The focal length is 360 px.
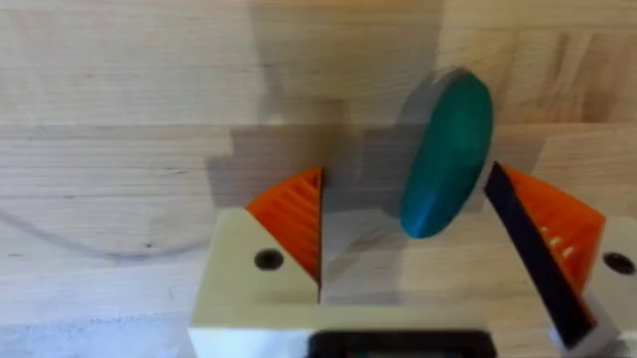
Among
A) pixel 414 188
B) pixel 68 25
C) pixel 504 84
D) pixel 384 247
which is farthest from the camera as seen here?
pixel 384 247

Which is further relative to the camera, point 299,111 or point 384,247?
point 384,247

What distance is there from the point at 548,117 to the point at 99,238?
0.682ft

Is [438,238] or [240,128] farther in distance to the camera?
[438,238]

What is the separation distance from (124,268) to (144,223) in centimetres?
3.2

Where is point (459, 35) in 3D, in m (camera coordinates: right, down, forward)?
(0.052, -0.054, 0.132)

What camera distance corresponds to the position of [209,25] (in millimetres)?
121

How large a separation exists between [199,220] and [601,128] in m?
0.188

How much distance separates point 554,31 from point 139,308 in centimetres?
23.1

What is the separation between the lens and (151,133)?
0.460 feet

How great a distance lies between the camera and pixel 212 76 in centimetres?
13.0

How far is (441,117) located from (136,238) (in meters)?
0.151

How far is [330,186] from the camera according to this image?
0.165 meters

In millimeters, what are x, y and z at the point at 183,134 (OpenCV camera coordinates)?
(-52, -19, 142)

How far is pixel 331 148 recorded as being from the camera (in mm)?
154

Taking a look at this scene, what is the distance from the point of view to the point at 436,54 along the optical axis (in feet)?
0.460

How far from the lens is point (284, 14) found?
0.397 ft

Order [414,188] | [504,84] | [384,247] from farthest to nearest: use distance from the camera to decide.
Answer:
[384,247] > [414,188] > [504,84]

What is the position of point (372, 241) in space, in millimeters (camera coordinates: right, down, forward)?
(30, 31, 189)

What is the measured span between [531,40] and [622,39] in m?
0.038

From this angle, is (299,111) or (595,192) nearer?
(299,111)

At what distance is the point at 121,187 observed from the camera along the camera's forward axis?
15.2 cm

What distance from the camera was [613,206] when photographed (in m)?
0.201
